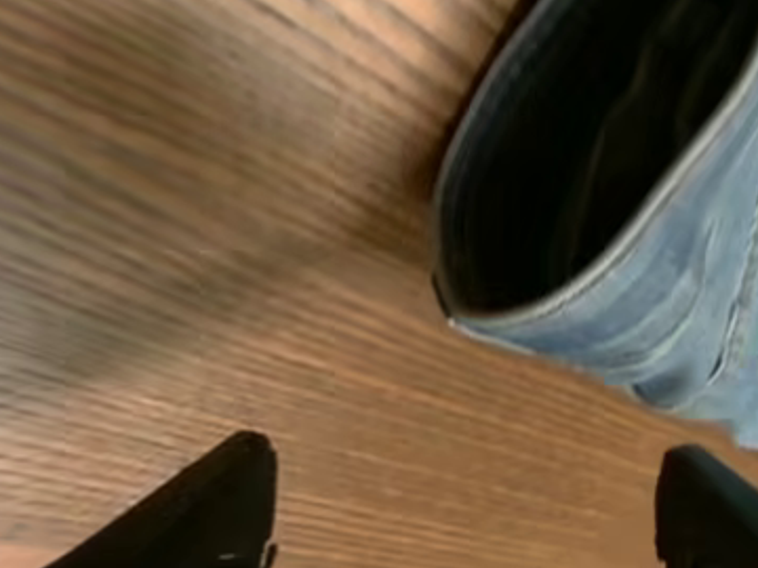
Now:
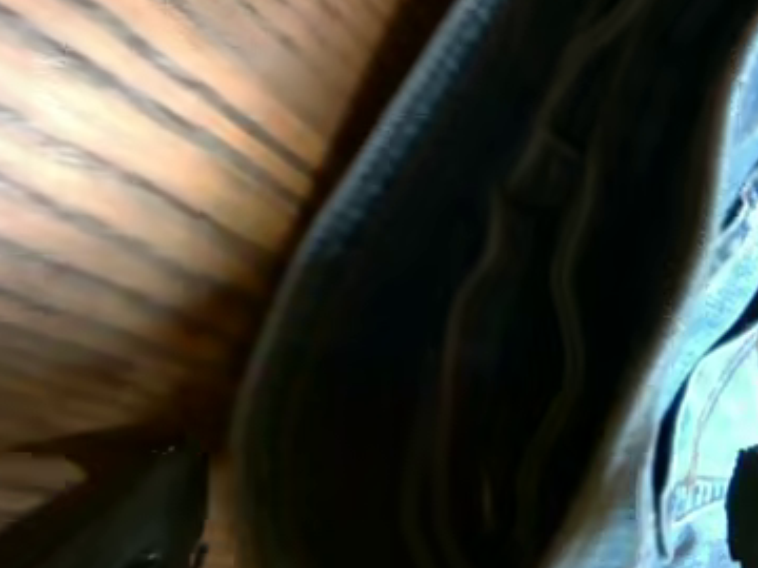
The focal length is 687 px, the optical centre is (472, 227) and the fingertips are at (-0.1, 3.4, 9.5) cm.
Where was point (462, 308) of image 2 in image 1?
[608, 128]
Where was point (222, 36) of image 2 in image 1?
out of view
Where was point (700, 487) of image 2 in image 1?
out of view
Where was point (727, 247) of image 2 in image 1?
out of view
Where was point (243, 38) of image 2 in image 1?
out of view
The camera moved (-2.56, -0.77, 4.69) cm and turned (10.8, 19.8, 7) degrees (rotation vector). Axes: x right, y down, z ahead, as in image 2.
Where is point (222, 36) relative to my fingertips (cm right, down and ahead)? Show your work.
In image 1: out of view, so can't triangulate
Depth ≈ 9.0 cm
Right of the camera = (x - centre x) · depth / focal length = (222 - 472) · 9.0 / 687 = -3.3 cm
Down from the camera = (y - centre y) · depth / focal length = (36 - 227) · 9.0 / 687 = -2.5 cm
From the fingertips = (right, down, depth) - fingertips = (-3.3, -2.5, 9.0) - (-0.1, 3.4, 9.5) = (-3.2, -5.9, -0.5) cm
Between the fingers? no
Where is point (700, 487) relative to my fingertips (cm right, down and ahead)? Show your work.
In image 1: out of view, so can't triangulate
Depth ≈ 20.3 cm
Right of the camera = (x - centre x) · depth / focal length = (700 - 472) · 20.3 / 687 = 6.7 cm
Down from the camera = (y - centre y) · depth / focal length = (487 - 227) · 20.3 / 687 = 7.7 cm
From the fingertips = (right, down, depth) - fingertips = (6.7, 7.7, 20.3) - (-0.1, 3.4, 9.5) = (6.8, 4.3, 10.8) cm
Between the fingers? no
